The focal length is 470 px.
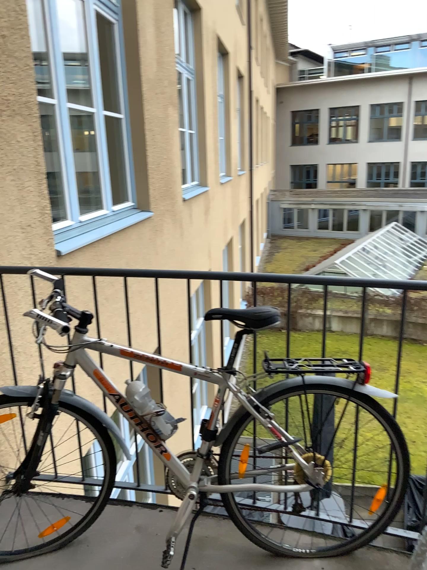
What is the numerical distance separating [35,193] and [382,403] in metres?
1.85

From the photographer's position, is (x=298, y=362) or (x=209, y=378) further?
(x=298, y=362)

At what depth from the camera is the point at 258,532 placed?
1.82 metres

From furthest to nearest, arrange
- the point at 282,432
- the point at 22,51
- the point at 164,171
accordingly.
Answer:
the point at 164,171 > the point at 22,51 > the point at 282,432

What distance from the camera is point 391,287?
61.0 inches

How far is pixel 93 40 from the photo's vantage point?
12.4 feet

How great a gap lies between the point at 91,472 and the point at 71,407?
1.43 ft

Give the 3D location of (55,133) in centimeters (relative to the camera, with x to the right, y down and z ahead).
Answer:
(-101, -93, 305)

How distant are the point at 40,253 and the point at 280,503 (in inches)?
63.6

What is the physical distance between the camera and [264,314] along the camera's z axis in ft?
5.30

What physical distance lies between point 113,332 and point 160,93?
2.50 meters

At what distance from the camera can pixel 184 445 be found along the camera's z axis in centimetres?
174

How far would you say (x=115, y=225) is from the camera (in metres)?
3.63

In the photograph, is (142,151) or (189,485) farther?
(142,151)

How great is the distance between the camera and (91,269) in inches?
71.0

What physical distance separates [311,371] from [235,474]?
1.65ft

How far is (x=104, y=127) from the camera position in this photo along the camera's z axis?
4074 millimetres

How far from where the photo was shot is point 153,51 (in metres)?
4.52

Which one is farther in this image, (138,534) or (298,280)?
(138,534)

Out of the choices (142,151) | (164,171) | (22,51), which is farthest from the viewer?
(164,171)

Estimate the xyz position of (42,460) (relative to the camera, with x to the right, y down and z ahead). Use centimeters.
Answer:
(-74, 79, 205)

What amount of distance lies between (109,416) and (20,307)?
2.61ft

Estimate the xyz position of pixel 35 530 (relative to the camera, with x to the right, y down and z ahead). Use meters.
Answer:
(-0.70, 1.00, 1.88)
